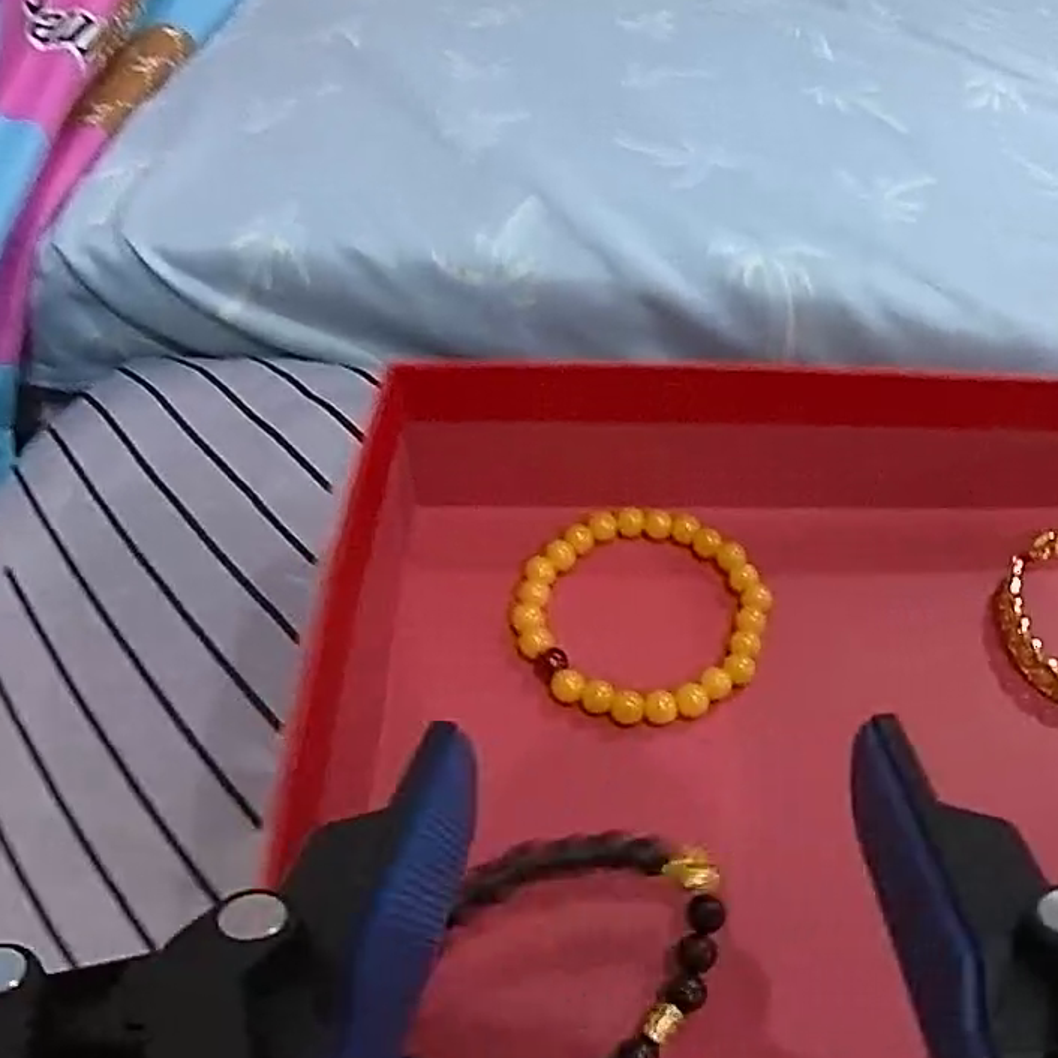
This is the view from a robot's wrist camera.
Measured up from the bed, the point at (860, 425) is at 3.1 cm.
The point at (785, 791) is 0.0 cm above the bed.
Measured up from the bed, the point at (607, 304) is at 2.4 cm.
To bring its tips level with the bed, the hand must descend 6.5 cm.
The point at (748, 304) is 2.7 cm above the bed.
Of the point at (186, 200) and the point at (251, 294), the point at (251, 294) is lower.
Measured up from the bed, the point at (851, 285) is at 3.3 cm.
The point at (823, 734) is 0.0 cm above the bed.
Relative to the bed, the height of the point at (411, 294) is 2.2 cm.
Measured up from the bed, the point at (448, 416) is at 3.4 cm.
